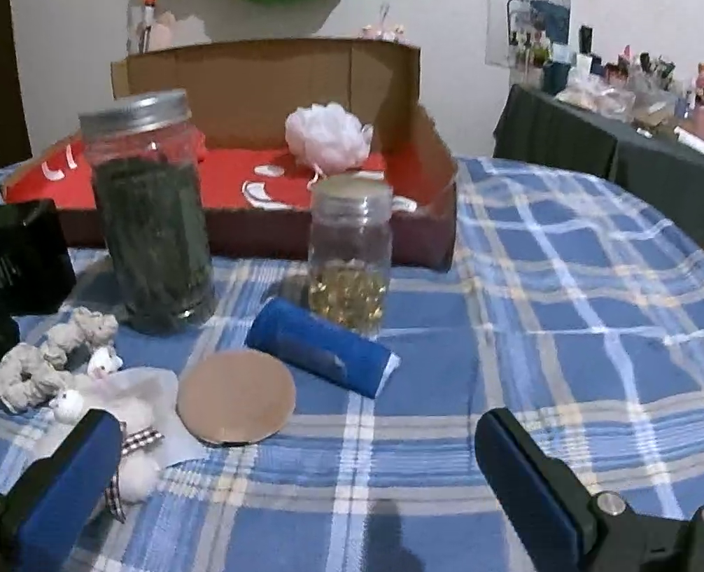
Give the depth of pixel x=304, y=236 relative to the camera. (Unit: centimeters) About 27.4 centimeters from the camera.
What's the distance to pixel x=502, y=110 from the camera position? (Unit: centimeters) Pixel x=502, y=110 sits about 129.6 centimeters away.
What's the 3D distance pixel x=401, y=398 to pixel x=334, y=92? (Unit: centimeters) It comes to 38.5 centimeters.
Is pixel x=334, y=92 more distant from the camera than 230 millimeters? yes
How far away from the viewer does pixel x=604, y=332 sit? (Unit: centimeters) About 23.6 centimeters from the camera.
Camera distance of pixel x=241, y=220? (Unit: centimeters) About 26.5 centimeters.
